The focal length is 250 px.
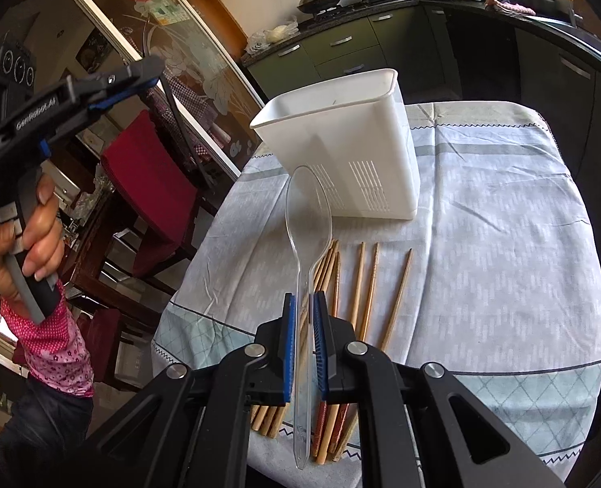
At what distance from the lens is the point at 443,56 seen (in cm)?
109.1

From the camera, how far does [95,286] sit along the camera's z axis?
3.384 feet

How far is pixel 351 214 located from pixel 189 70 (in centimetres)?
109.5

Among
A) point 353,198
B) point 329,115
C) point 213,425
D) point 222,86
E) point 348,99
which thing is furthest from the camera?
point 222,86

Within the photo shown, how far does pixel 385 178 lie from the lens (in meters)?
0.223

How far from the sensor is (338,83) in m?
0.205

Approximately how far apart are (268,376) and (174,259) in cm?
124.3

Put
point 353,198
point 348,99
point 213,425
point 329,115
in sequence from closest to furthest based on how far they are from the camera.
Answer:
point 213,425 < point 329,115 < point 348,99 < point 353,198

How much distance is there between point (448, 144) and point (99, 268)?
1.610 meters

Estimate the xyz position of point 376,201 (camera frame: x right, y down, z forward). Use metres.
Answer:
(0.082, -0.046, 0.259)

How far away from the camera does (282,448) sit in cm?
19.2

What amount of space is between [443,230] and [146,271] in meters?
1.336

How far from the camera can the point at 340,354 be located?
8.1cm

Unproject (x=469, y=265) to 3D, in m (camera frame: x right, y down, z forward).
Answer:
(0.167, 0.022, 0.206)

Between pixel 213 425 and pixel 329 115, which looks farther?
pixel 329 115

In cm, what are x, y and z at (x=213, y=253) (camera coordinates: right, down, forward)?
(-14.9, 1.7, 41.2)

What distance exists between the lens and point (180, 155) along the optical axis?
1.299m

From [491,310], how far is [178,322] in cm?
42.1

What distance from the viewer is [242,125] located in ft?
3.953

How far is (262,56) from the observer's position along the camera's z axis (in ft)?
4.130

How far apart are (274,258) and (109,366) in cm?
132.4

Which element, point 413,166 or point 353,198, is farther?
point 353,198

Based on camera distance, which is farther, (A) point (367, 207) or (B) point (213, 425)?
(A) point (367, 207)
